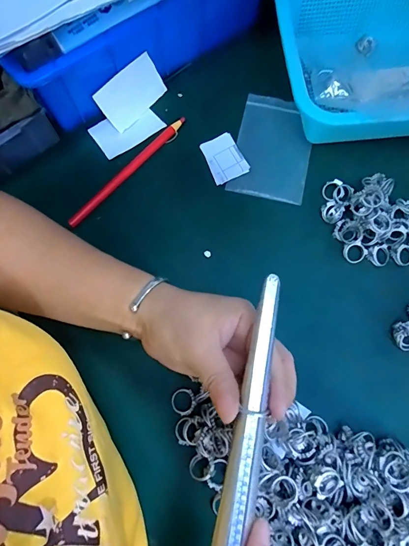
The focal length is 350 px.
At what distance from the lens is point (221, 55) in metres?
0.41

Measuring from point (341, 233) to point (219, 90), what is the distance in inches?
8.32

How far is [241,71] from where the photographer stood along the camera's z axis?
40.0 cm

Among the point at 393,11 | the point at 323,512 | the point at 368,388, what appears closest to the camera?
the point at 323,512

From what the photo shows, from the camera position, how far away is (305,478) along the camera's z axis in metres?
0.27

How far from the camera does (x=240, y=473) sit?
206mm

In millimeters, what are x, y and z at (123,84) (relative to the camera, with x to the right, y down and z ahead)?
(-85, -199, 369)

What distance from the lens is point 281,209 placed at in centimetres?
35.9

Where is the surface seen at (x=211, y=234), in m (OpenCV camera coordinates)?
(0.007, -0.039, 0.356)

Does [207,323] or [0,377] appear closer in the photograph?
[0,377]

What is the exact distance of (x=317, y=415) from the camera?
0.31 meters

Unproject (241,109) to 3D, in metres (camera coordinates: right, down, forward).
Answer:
(0.041, -0.182, 0.391)

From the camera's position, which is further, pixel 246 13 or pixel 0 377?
pixel 246 13

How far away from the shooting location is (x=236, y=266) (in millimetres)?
345

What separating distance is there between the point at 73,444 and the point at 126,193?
0.25m

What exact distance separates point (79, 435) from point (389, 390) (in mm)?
263

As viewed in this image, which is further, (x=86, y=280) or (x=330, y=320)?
(x=330, y=320)

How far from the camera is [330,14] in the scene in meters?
0.38

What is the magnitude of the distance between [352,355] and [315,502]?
12.4 cm

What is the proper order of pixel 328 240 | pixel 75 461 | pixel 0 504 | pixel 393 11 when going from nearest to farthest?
pixel 0 504 < pixel 75 461 < pixel 328 240 < pixel 393 11

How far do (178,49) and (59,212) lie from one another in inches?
8.71

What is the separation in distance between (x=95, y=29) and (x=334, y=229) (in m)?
0.29

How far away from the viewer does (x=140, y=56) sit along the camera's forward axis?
0.36 metres
